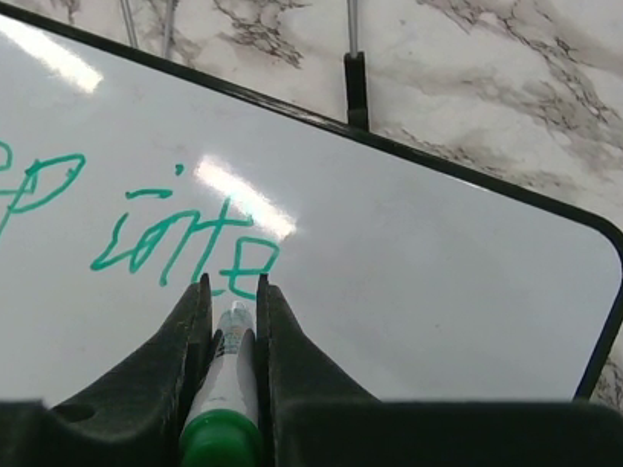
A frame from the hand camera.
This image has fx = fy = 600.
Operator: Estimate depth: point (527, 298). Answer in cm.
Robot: The camera is 26.0 cm from point (527, 298).
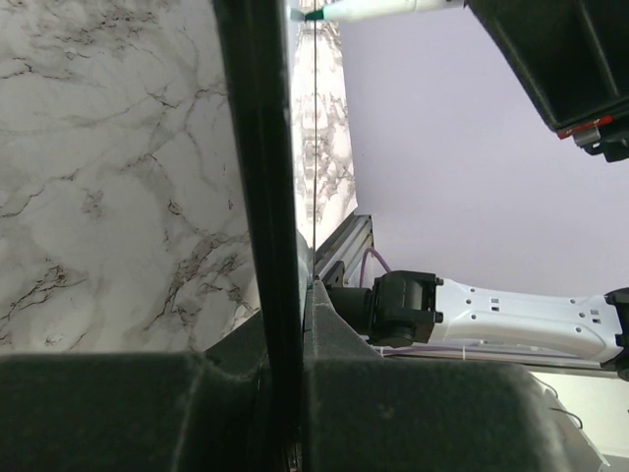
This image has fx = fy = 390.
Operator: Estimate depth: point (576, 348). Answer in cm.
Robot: The camera is 40.8 cm from point (576, 348).
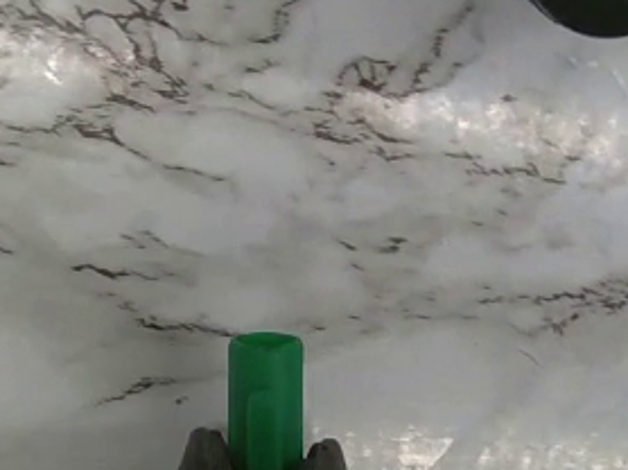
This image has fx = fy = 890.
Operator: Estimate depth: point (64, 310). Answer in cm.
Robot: The camera is 14.6 cm from point (64, 310).
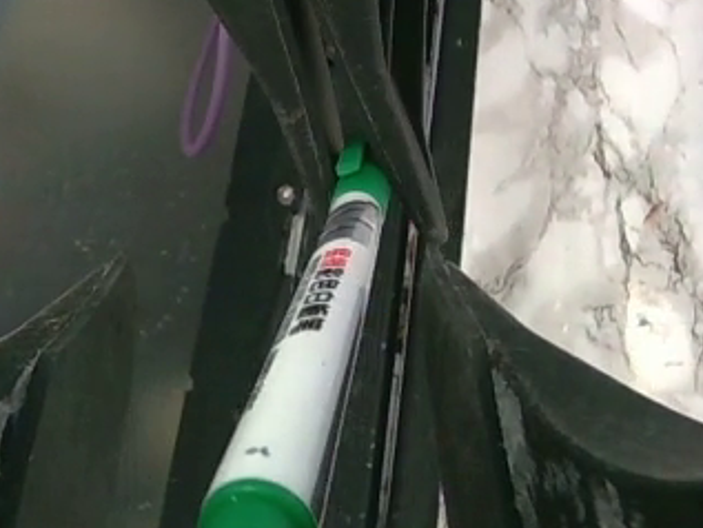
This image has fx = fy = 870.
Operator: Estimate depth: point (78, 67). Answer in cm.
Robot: The camera is 67.8 cm from point (78, 67).
